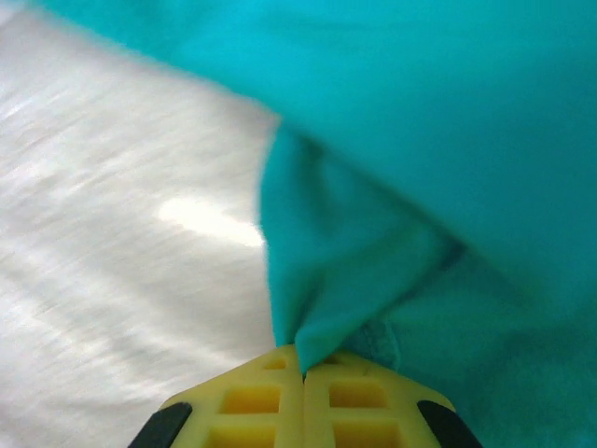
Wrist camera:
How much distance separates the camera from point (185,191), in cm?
Its depth is about 9cm.

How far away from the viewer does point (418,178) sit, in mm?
Around 79mm.

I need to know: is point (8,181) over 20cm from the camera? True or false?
false

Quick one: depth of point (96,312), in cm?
Maybe 11cm.

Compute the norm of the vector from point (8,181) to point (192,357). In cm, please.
That's roughly 7cm.

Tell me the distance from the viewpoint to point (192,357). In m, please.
Close to 0.11m.

